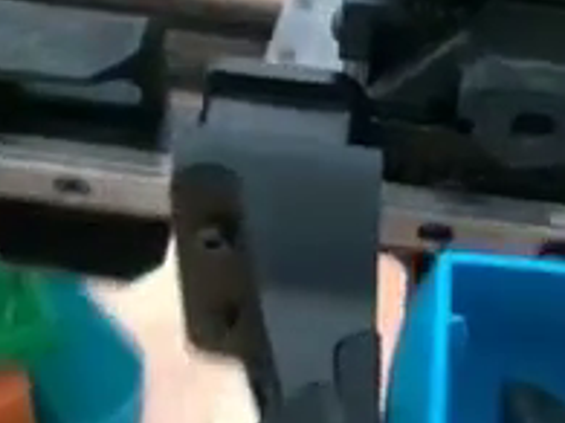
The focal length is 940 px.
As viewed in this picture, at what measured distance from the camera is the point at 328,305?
125 mm

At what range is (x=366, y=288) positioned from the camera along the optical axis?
12.6 cm

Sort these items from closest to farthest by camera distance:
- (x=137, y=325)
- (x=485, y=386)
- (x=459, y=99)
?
(x=485, y=386), (x=459, y=99), (x=137, y=325)

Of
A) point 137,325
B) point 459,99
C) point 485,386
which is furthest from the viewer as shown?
point 137,325

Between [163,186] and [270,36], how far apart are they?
34.5cm

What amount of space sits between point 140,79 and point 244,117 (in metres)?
0.02

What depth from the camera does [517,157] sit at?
0.14 meters

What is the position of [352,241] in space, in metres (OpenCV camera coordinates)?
(0.009, 0.004, 0.127)

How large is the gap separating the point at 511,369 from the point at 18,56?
0.08m

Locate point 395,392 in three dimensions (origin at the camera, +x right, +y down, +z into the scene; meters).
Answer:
(0.013, 0.021, 0.108)

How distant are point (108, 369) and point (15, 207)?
0.361 feet

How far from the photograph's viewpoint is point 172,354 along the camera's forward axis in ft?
1.14

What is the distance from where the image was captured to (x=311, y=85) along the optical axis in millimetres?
145

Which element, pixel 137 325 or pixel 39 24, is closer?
pixel 39 24

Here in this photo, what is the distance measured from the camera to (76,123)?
15.3 centimetres

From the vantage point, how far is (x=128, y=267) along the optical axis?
180 mm

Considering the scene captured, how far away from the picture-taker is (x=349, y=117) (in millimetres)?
142

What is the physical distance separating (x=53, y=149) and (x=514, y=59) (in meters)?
0.07

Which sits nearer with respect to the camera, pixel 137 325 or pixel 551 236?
pixel 551 236

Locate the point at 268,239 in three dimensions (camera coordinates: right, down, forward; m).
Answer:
(-0.002, 0.004, 0.127)

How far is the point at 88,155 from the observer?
0.15 m
